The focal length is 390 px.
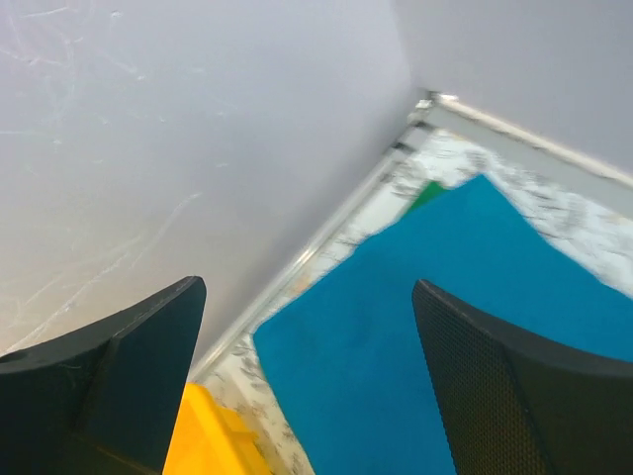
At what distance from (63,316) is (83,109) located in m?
0.143

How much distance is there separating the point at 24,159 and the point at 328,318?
0.730ft

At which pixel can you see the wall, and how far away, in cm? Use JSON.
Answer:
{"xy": [198, 148], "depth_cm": 26.3}

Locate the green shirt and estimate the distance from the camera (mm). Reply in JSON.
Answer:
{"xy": [426, 194], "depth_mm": 329}

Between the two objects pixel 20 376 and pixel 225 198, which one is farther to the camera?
pixel 225 198

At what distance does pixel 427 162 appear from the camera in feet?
1.134

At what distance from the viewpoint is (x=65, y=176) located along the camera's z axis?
219 millimetres

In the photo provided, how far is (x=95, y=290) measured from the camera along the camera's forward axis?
10.59 inches

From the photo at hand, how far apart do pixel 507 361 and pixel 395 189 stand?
28.3 cm

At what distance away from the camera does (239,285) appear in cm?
36.1

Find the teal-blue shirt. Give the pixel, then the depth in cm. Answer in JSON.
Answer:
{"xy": [485, 262], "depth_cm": 27.7}

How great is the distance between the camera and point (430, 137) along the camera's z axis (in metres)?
0.356

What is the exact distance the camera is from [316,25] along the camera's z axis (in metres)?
0.272

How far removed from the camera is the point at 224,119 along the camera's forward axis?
0.863 ft

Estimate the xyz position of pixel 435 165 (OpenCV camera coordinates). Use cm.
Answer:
(11.2, -6.6, 34.1)

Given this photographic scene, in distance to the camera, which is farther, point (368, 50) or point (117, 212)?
point (368, 50)

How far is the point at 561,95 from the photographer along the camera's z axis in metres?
0.258

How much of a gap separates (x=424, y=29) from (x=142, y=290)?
0.299 meters

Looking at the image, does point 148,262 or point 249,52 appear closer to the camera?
point 249,52

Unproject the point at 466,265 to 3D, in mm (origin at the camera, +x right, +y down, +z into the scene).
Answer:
(115, 18, 282)
